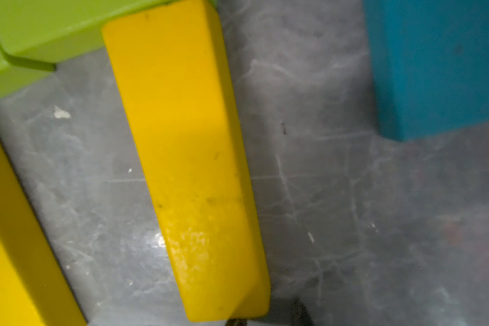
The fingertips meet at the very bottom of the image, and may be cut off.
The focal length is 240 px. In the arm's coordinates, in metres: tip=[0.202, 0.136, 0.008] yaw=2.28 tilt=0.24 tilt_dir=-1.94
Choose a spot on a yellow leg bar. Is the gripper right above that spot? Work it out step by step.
Yellow leg bar: at (184, 167)
Spot straight below the gripper: (261, 311)
Offset right in the picture ≈ -0.022 m
Offset up in the picture ≈ 0.059 m
Picture right, in the arm's axes = (cos(yaw), sin(yaw)) = (cos(2.28), sin(2.28)) = (-0.651, 0.759)
Picture up, in the arm's axes = (-sin(yaw), cos(yaw)) = (-0.759, -0.651)
Move = offset right · picture right + offset up · picture up = -0.022 · (-0.651, 0.759) + 0.059 · (-0.759, -0.651) = (-0.030, -0.055) m
Goal = tip + move = (0.202, 0.136) + (-0.030, -0.055) = (0.172, 0.081) m
Length of the move = √((-0.030)² + (-0.055)²) = 0.063 m
Lined up (within 0.02 m)? 0.063 ≥ 0.02, so no
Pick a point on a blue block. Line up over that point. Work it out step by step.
Blue block: at (442, 57)
Spot straight below the gripper: (261, 311)
Offset right in the picture ≈ 0.045 m
Offset up in the picture ≈ 0.086 m
Picture right, in the arm's axes = (cos(yaw), sin(yaw)) = (cos(2.28), sin(2.28)) = (-0.651, 0.759)
Picture up, in the arm's axes = (-sin(yaw), cos(yaw)) = (-0.759, -0.651)
Move = offset right · picture right + offset up · picture up = 0.045 · (-0.651, 0.759) + 0.086 · (-0.759, -0.651) = (-0.095, -0.022) m
Goal = tip + move = (0.202, 0.136) + (-0.095, -0.022) = (0.107, 0.114) m
Length of the move = √((-0.095)² + (-0.022)²) = 0.098 m
Lined up already (within 0.02 m)? 0.098 ≥ 0.02, so no
